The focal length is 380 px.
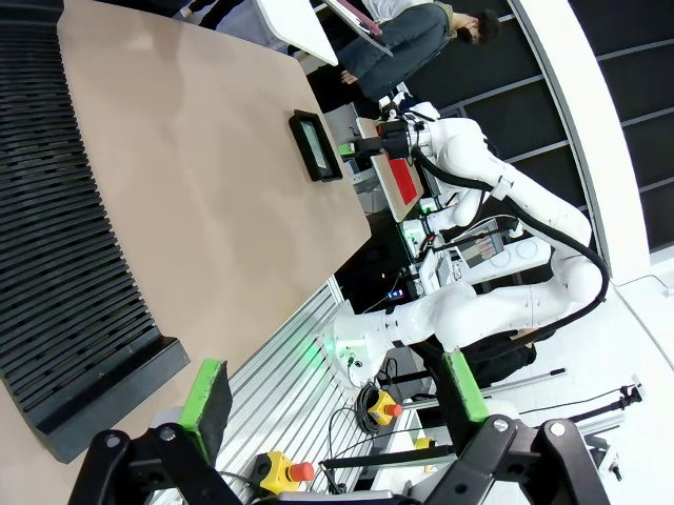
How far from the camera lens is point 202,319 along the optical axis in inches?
18.31

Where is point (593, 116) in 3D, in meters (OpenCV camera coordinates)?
(3.101, -1.715, 3.637)

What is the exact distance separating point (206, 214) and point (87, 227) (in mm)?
217

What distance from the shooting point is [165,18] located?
21.10 inches

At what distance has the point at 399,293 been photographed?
236.8 centimetres

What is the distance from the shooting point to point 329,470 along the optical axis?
796 mm

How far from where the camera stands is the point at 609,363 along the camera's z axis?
9.020 ft

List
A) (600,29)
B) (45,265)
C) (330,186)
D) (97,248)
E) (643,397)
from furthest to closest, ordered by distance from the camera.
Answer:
(600,29), (330,186), (643,397), (97,248), (45,265)

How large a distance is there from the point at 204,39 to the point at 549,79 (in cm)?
459.6

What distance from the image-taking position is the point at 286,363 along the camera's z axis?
842mm

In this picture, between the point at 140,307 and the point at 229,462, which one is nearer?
the point at 140,307

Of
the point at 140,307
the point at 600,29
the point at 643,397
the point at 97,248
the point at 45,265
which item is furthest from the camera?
the point at 600,29

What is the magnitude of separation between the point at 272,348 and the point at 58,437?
1.976ft

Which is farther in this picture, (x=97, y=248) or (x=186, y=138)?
(x=186, y=138)

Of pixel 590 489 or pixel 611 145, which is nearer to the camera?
pixel 590 489

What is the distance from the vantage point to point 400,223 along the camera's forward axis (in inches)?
80.62

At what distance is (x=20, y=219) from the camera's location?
0.837 ft

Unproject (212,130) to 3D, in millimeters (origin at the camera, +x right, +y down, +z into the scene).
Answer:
(-208, -214, 593)

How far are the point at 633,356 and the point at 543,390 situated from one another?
36.46 inches

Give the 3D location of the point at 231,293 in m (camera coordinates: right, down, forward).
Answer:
(-0.150, 0.050, 0.530)

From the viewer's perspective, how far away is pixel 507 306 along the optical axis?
2.767 ft

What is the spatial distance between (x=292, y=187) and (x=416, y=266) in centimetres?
145.4

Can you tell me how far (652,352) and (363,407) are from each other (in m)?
3.092
